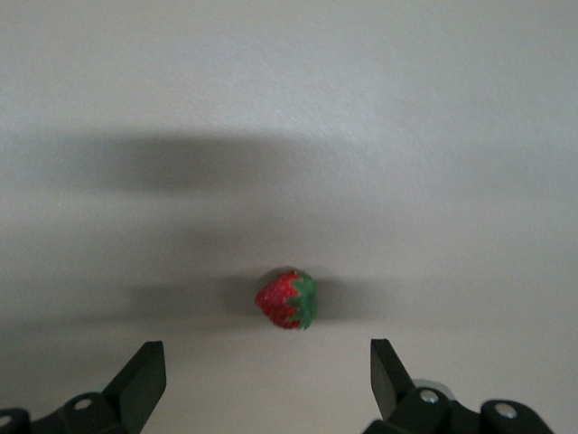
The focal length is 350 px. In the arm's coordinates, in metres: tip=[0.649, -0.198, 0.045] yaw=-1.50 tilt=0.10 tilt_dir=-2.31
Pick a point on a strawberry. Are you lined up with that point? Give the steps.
Strawberry: at (287, 300)
Where the gripper would land: (267, 314)
Error right in the picture ≈ 0.012 m
Error up in the picture ≈ 0.010 m
Picture right, in the arm's axes = (cos(yaw), sin(yaw)) = (cos(-1.50), sin(-1.50)) = (0.071, -0.997)
Picture up, in the arm's axes = (-sin(yaw), cos(yaw)) = (0.997, 0.071)
Move = error right × picture right + error up × picture up = 0.012 × (0.071, -0.997) + 0.010 × (0.997, 0.071) = (0.011, -0.011) m
Goal = tip + move = (0.649, -0.198) + (0.011, -0.011) = (0.660, -0.209) m
Distance to move = √(0.011² + (-0.011)²) = 0.016 m
Lined up (within 0.02 m)? 0.016 < 0.02, so yes
